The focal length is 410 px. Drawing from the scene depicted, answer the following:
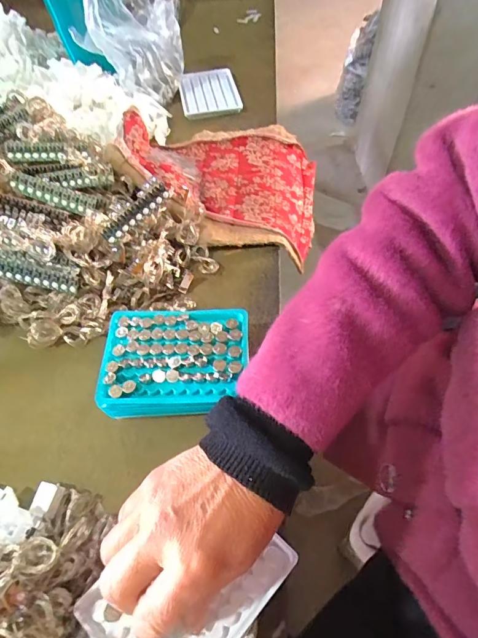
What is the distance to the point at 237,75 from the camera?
0.729 metres

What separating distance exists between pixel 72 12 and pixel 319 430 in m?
0.787

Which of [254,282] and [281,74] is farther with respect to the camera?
[281,74]

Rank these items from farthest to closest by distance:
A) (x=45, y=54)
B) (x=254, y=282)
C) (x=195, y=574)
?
1. (x=45, y=54)
2. (x=254, y=282)
3. (x=195, y=574)

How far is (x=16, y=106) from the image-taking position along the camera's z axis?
1.781 ft

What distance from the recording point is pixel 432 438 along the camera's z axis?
40.0 cm

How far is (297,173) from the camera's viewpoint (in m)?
0.599

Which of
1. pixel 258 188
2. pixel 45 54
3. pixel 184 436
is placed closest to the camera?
pixel 184 436

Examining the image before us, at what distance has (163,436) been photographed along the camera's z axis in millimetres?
378

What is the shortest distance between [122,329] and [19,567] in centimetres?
19.7

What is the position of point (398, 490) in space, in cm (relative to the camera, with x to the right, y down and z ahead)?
(16.4, 17.6, 42.2)

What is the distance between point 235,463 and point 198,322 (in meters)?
0.170

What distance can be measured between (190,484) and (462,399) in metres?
0.203

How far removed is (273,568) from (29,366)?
1.009 ft

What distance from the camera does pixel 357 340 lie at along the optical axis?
263mm

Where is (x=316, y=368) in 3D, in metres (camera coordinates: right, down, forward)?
(0.049, 0.031, 0.259)

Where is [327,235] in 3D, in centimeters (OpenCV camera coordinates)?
(33.0, -31.4, 153.9)

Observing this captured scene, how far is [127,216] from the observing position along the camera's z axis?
1.424 ft

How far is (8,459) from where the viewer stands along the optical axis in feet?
1.231

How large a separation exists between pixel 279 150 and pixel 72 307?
0.374 m

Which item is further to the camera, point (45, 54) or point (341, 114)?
point (341, 114)

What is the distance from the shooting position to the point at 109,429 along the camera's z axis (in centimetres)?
39.0

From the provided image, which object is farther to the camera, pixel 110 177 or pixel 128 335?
pixel 110 177
